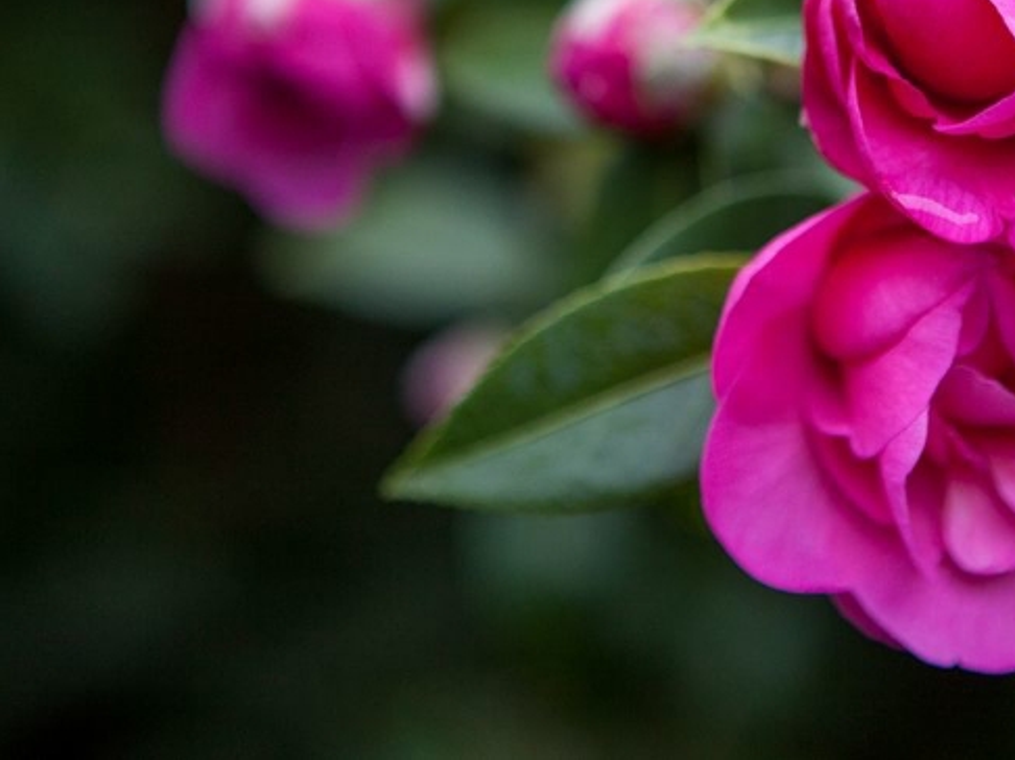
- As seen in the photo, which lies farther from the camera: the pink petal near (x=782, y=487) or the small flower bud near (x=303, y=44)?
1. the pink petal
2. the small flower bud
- 2
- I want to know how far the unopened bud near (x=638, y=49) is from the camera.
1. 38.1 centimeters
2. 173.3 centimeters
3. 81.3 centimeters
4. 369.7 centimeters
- 1
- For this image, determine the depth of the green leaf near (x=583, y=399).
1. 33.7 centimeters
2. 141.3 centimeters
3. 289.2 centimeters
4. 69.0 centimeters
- 1
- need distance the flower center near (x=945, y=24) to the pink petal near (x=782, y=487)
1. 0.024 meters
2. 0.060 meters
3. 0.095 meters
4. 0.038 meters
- 2
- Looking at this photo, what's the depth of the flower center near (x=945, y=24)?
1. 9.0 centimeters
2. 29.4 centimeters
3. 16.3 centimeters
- 2
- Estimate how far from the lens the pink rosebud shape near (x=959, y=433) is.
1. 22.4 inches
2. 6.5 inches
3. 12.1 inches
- 3
